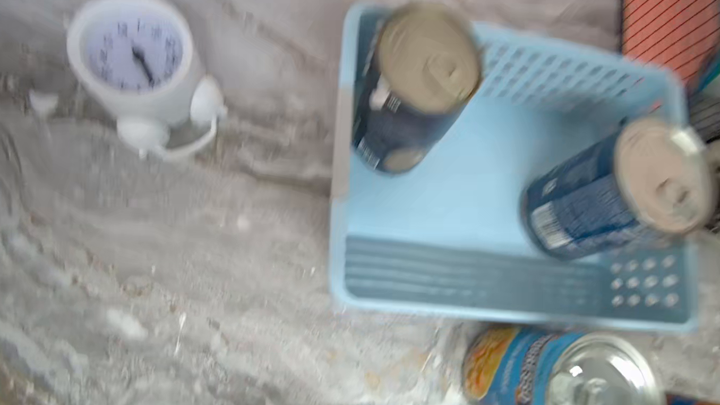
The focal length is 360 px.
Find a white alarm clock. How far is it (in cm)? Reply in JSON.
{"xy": [133, 56], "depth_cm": 27.9}
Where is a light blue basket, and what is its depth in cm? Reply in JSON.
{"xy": [434, 249], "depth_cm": 32.8}
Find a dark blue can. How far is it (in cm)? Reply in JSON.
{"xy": [632, 191], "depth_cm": 24.6}
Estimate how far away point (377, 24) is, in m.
0.272
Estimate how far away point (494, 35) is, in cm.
28.5
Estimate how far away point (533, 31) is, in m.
0.395
